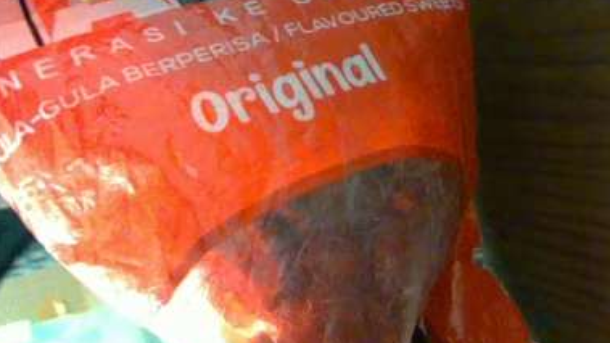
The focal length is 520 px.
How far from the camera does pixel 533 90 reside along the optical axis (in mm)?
104

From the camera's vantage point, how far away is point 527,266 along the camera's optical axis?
0.112m

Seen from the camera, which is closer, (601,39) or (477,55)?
(601,39)

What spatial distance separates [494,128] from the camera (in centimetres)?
11.4

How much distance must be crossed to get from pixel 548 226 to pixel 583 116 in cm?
2.4

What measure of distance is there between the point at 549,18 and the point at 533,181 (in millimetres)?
33

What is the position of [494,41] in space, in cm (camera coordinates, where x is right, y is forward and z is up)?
(4.1, 11.1, 2.8)

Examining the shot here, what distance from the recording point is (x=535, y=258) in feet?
0.361

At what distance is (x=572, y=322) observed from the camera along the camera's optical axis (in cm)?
10.5

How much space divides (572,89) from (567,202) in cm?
2.2

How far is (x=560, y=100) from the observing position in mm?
100

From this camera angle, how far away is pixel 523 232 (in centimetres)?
11.1

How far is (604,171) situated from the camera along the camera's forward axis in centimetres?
9.4

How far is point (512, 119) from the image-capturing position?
110mm

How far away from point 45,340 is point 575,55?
115.8 cm

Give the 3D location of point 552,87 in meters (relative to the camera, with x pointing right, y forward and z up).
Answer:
(0.048, 0.100, 0.016)

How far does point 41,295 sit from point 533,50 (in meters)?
1.080

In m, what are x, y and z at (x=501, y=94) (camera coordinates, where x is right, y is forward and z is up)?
(0.042, 0.111, 0.017)

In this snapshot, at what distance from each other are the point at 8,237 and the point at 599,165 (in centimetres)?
42.4
